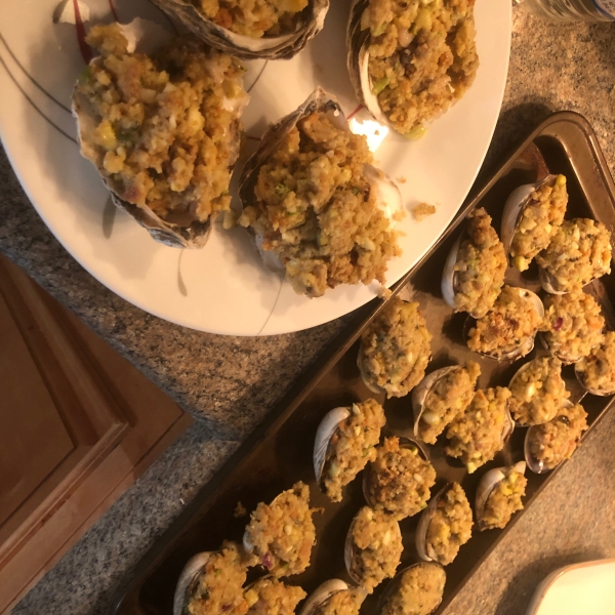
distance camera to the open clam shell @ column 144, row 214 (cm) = 38.0
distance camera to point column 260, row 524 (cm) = 49.5
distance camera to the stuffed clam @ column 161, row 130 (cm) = 36.5
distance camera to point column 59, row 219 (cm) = 37.9
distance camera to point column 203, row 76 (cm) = 38.4
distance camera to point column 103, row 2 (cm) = 37.5
